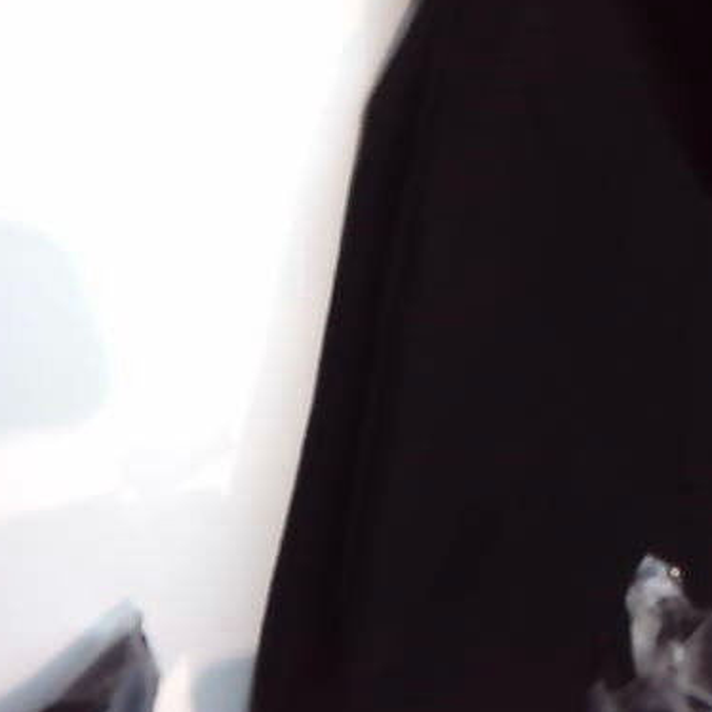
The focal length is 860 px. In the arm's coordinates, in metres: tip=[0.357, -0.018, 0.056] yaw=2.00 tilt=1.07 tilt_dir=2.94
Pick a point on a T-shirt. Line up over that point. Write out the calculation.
T-shirt: at (623, 330)
Where the gripper would land: (206, 640)
Offset right in the image ≈ 0.098 m
Offset up in the image ≈ 0.062 m
Image right, in the arm's axes = (cos(yaw), sin(yaw)) = (cos(2.00), sin(2.00)) = (-0.416, 0.909)
Image up, in the arm's axes = (-sin(yaw), cos(yaw)) = (-0.909, -0.416)
Move = offset right × image right + offset up × image up = 0.098 × (-0.416, 0.909) + 0.062 × (-0.909, -0.416) = (-0.097, 0.063) m
New position = tip + move = (0.357, -0.018) + (-0.097, 0.063) = (0.260, 0.045) m
Length of the move = √((-0.097)² + 0.063²) = 0.116 m
Lined up to begin with (within 0.02 m)? 0.116 ≥ 0.02, so no
